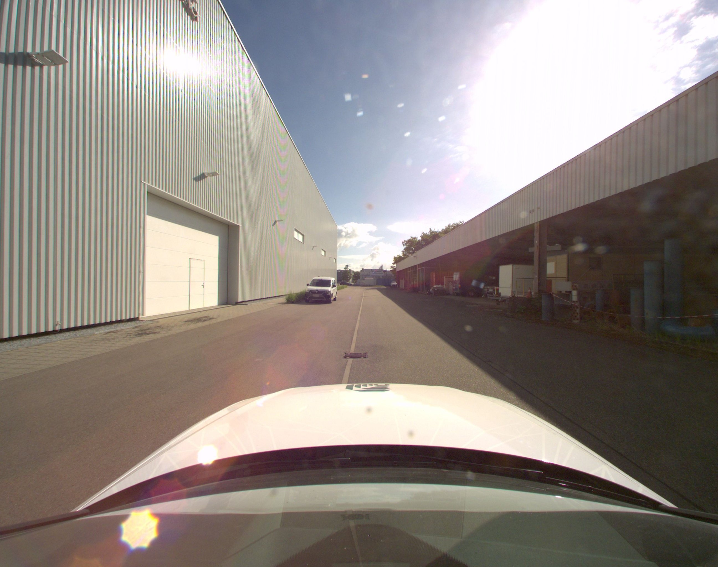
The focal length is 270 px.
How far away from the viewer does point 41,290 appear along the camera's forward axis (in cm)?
593

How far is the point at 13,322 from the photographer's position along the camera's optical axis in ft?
17.9

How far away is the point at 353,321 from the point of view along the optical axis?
419 inches

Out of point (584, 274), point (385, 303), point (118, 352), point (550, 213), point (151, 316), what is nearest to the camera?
point (118, 352)

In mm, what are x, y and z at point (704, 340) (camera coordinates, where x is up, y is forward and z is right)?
(-1316, 6105, 7729)

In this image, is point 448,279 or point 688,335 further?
point 448,279

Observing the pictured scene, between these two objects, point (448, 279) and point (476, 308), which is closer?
point (476, 308)

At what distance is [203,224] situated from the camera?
42.1 feet

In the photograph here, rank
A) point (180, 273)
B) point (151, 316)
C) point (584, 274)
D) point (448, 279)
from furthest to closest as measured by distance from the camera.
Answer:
1. point (448, 279)
2. point (584, 274)
3. point (180, 273)
4. point (151, 316)

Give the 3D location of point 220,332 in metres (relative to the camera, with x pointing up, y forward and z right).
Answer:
(-1.38, 7.52, -4.01)

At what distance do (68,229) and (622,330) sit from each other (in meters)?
14.4

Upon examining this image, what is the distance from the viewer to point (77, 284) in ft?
21.8

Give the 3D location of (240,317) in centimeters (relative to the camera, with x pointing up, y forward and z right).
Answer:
(-136, 1032, -474)

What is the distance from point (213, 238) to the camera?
44.9ft

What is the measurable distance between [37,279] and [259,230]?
40.8 ft

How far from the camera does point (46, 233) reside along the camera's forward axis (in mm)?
5993

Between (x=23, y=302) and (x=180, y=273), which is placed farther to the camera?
(x=180, y=273)

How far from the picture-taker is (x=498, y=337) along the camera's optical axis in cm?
698

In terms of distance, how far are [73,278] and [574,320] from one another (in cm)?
1447

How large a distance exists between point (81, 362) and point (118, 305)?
3995 millimetres

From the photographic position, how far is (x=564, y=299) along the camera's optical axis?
10650mm

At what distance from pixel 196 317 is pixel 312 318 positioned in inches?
167

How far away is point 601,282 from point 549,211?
3.13 m
